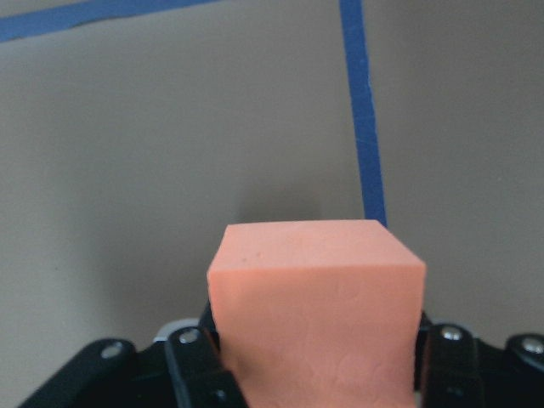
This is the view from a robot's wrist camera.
I need to know which of point column 48, row 269 and point column 106, row 343 is farther from the camera. Point column 48, row 269 is farther.
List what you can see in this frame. A salmon-orange block, black gripper fingers with screws, strips of blue tape and a grey surface.
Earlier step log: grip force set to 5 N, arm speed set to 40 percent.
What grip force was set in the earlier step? 5 N
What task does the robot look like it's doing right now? It looks like it's picking up or placing a block over a taped surface.
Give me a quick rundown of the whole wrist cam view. A black gripper at the bottom of the frame has a salmon-orange block between its fingers. Behind it is a plain grey surface with two strips of blue tape, one across the top left and one running down right of centre. The rest of the surface in view looks clear.
Along the viewing direction, how far away is the orange block @ column 316, row 297? No need to be exact. 0.12 m or so.
Could you check which is nearer to the camera, point column 80, row 383 or point column 527, row 131? Point column 80, row 383 is in front.
